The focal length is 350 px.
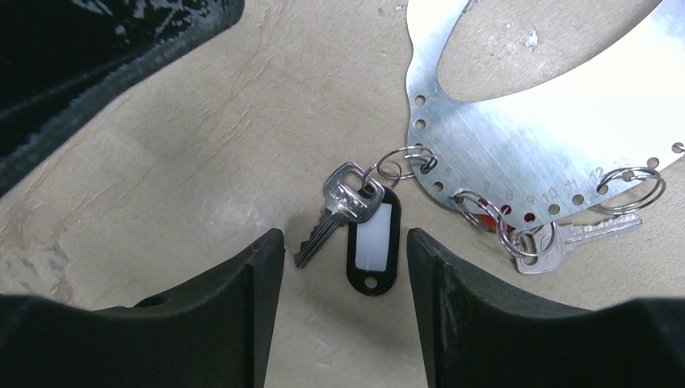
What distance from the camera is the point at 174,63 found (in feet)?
0.492

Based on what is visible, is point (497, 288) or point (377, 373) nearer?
point (497, 288)

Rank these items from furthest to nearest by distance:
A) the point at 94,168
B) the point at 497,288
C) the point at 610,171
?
the point at 94,168
the point at 610,171
the point at 497,288

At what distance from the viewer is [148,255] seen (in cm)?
16.5

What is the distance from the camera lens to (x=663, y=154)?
0.137 metres

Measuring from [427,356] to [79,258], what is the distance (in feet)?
0.550

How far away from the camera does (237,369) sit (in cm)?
8.8

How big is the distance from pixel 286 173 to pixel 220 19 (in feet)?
0.312

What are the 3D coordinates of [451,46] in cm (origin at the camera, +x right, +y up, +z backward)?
(4.1, 6.1, -13.9)

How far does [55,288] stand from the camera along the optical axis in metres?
0.172

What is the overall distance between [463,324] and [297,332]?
0.344 ft

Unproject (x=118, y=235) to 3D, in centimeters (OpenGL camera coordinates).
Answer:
(-10.9, -1.7, -16.5)

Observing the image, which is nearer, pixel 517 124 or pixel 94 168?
pixel 517 124

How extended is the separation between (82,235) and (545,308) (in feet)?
0.634

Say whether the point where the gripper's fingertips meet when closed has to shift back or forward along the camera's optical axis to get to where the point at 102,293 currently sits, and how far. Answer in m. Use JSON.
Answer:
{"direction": "forward", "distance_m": 0.021}

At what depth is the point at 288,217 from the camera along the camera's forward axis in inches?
6.13

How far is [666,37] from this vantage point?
131 mm

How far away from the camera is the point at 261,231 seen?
158mm

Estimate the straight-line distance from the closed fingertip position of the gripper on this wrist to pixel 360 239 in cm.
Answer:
0.8

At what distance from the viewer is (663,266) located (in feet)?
0.474

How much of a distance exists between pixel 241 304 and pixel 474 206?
0.334ft

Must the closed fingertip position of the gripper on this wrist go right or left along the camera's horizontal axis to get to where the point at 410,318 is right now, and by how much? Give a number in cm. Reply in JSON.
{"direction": "right", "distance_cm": 2.9}

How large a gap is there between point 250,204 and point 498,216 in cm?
10.8

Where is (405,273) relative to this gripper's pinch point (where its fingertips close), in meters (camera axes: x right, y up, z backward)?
(0.027, -0.017, -0.005)

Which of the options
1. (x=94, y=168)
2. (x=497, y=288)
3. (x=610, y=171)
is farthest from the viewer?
(x=94, y=168)

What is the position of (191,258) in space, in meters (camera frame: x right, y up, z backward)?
(-0.074, -0.027, -0.163)
